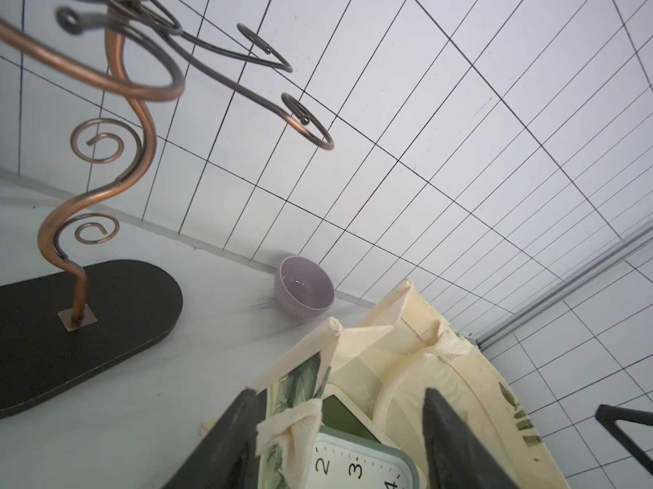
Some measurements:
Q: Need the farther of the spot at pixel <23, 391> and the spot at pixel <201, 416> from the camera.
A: The spot at pixel <201, 416>
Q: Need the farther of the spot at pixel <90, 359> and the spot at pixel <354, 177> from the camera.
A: The spot at pixel <354, 177>
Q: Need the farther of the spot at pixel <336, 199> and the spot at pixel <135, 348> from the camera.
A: The spot at pixel <336, 199>
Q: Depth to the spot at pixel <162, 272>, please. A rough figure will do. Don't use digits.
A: Three hundred ninety-four millimetres
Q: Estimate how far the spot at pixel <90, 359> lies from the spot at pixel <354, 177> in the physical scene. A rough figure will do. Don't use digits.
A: Four hundred fifteen millimetres
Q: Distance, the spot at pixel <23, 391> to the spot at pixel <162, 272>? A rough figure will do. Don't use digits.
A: One hundred seventy-three millimetres
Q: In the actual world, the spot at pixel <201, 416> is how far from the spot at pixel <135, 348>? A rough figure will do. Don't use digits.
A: One hundred four millimetres
